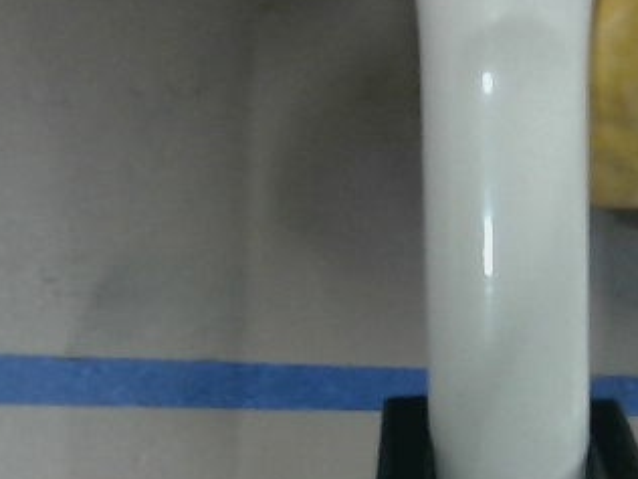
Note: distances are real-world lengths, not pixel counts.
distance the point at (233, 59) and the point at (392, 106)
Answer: about 31 mm
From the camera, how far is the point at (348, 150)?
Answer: about 181 mm
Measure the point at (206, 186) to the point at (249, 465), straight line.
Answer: about 59 mm
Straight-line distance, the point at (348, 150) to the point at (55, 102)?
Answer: about 52 mm
